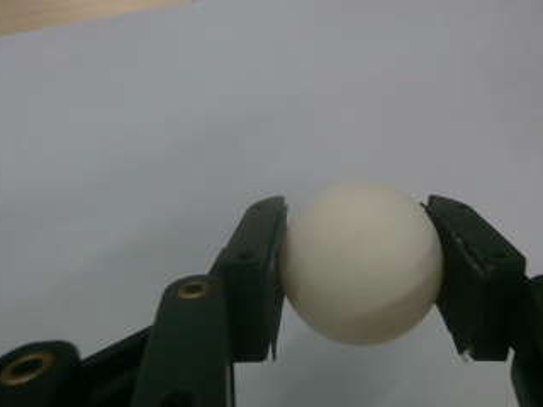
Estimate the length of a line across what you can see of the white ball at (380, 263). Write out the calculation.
True span ≈ 3.6 cm
Endpoints: (280, 263), (442, 263)
Span in the image = 442 - 280 = 162 px
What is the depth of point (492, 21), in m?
0.33
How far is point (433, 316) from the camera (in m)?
0.17
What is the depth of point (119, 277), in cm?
15.3
